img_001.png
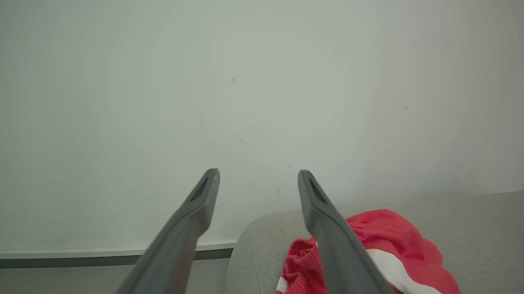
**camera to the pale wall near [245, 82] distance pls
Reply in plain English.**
Looks like 52.5 centimetres.

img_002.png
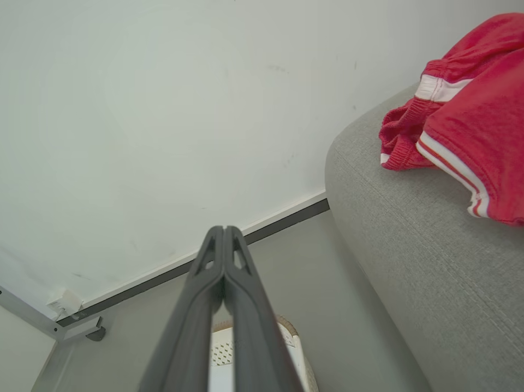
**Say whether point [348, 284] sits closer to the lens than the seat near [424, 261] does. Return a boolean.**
False

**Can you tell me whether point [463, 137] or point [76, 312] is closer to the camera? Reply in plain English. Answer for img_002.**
The closer one is point [463, 137].

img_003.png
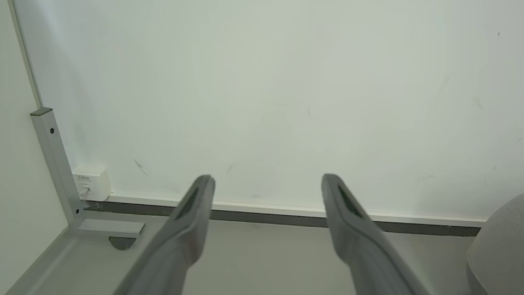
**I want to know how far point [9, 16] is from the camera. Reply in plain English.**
48.2 centimetres from the camera.

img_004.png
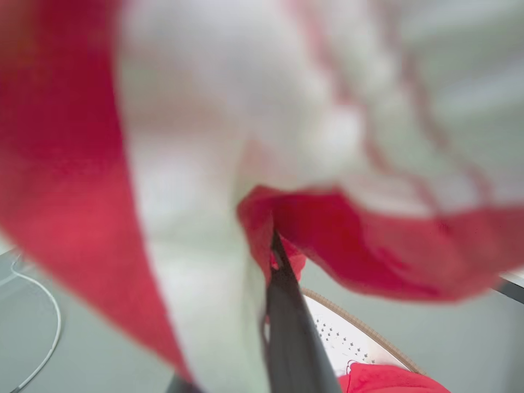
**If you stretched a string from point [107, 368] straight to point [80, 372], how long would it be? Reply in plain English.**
Estimated: 5.2 centimetres.

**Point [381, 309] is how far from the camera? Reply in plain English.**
About 53.0 centimetres.

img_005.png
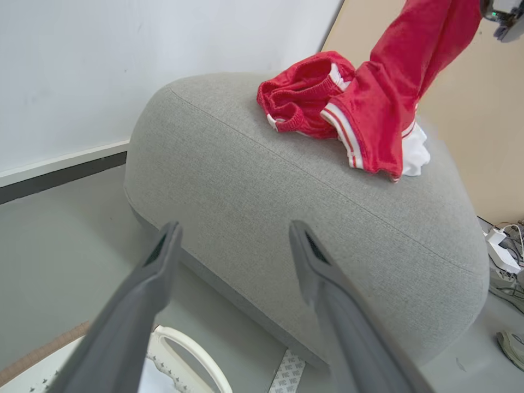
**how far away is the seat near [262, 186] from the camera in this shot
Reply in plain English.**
About 34.8 centimetres.

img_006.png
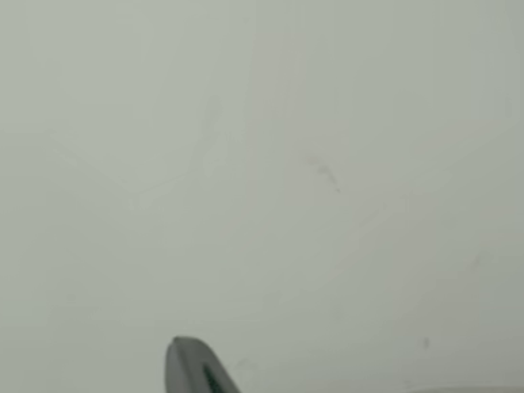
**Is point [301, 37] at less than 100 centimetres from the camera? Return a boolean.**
True

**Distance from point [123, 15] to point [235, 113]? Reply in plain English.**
It comes to 13.7 centimetres.

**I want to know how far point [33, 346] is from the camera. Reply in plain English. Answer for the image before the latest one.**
It's roughly 31.6 centimetres from the lens.

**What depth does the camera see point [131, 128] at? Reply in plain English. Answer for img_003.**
That's 72.6 centimetres.

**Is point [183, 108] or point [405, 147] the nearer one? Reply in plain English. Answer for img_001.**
Point [183, 108] sits closer.

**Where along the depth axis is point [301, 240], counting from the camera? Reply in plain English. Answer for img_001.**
Around 28.1 centimetres.

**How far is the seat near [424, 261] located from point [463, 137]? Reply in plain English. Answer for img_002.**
Best guess: 11.0 centimetres.

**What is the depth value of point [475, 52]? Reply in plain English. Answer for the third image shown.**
61.6 centimetres.

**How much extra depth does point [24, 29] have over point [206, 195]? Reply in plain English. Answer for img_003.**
I'd say 53.3 centimetres.

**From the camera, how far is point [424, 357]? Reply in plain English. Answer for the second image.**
Roughly 27.5 centimetres from the viewpoint.

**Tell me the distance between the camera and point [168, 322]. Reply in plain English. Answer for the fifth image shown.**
I'd say 43.2 centimetres.

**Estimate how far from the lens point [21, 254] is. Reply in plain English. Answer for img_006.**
Around 67.8 centimetres.

